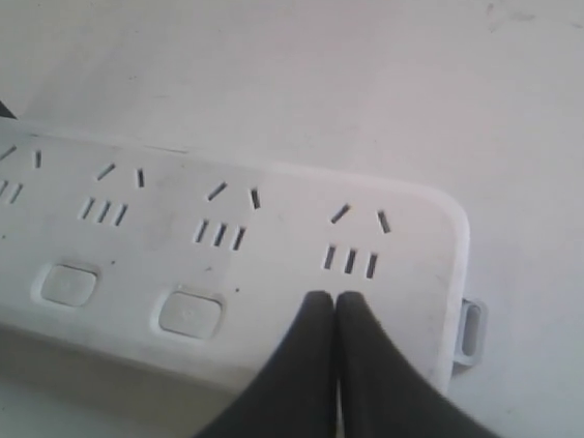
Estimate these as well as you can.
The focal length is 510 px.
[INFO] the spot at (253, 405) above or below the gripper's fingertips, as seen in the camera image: below
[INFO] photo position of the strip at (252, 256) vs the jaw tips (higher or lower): higher
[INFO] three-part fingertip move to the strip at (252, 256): 1.9 centimeters to the left / 0.8 centimeters up / 2.5 centimeters forward
